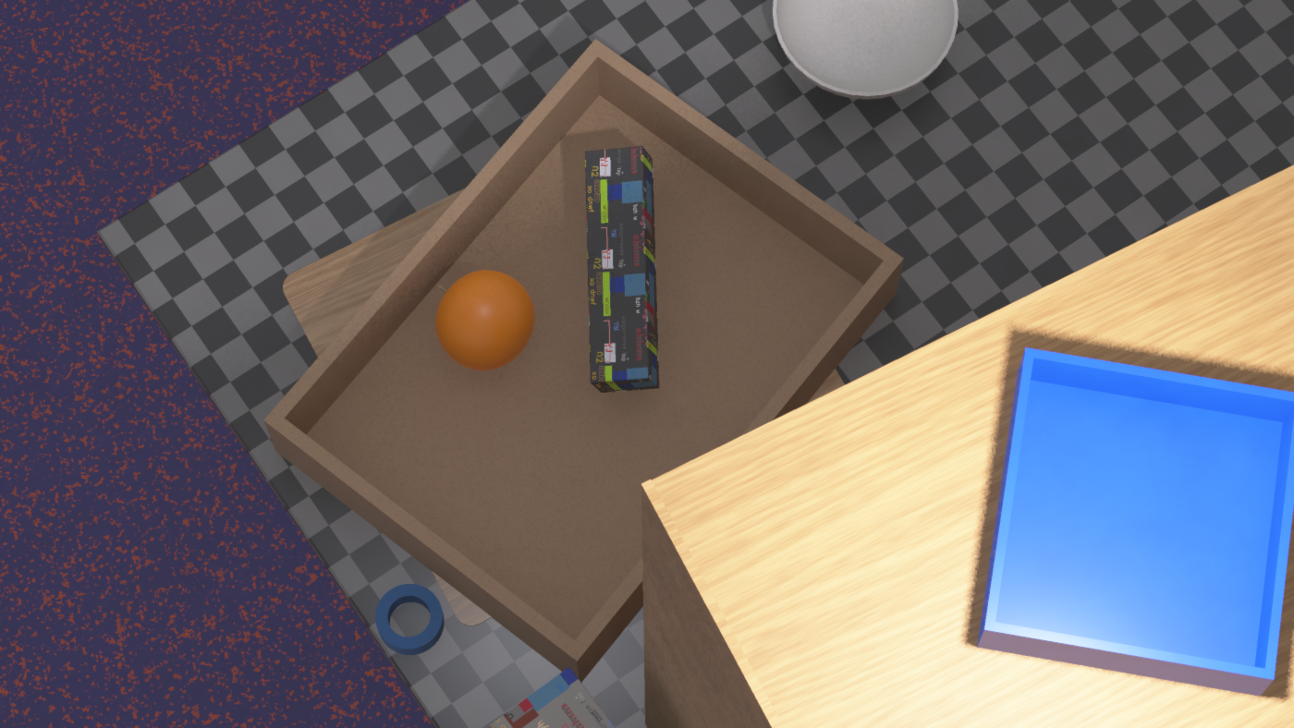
Estimate depth: the surface at (533, 593). 2.3 m
Find the distance between the surface at (903, 704) and the camera. 1.6 m
What's the camera's distance to the box at (621, 270)? 2.3 m
quick q: the surface at (445, 381) under 1 m from the cam? Write 1 for yes and 0 for no. 0
Which one is farther, camera-wise: the tray at (1142, 523) or the surface at (1284, 163)? The surface at (1284, 163)
How far from the surface at (1029, 440) is the box at (621, 270)? 0.7 m
What's the as-the-crow-flies distance from the surface at (1099, 289) to the surface at (1284, 163)? 0.7 m
